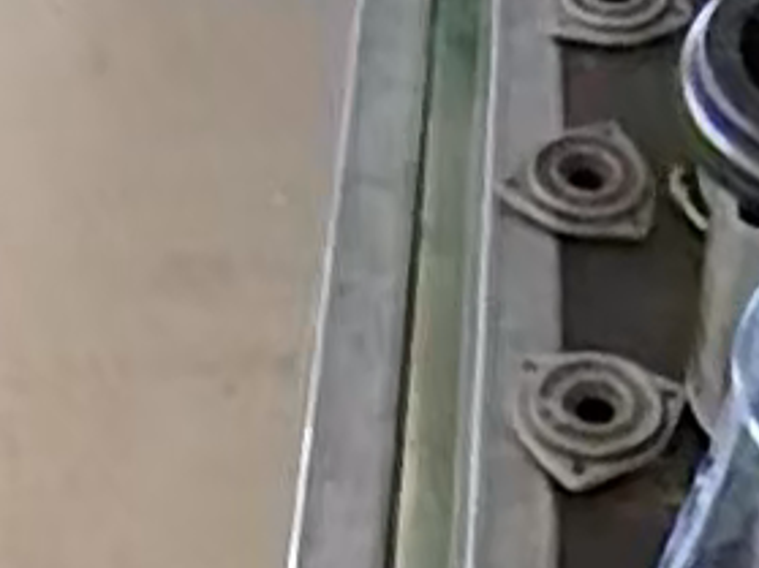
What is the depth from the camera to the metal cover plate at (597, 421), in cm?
76.2
